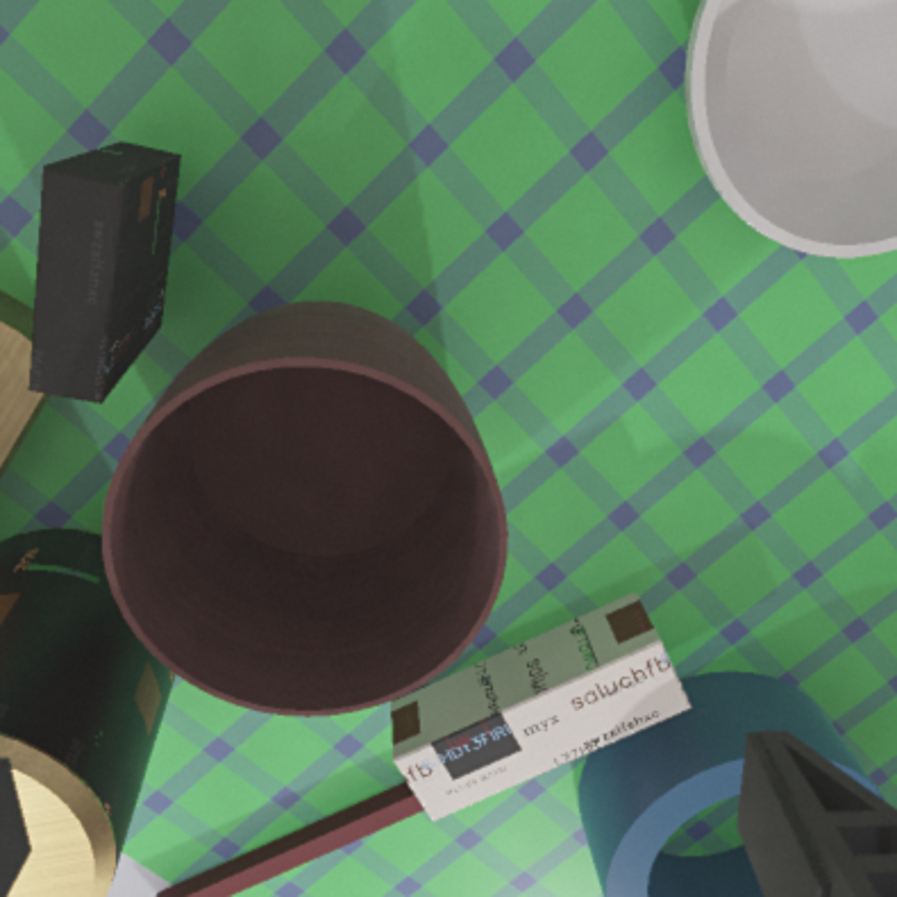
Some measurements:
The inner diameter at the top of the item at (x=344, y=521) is 9.3cm.
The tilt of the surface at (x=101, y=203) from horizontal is 0 degrees.
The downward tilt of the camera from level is 68 degrees.
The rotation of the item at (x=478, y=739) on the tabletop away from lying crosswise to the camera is 26 degrees.
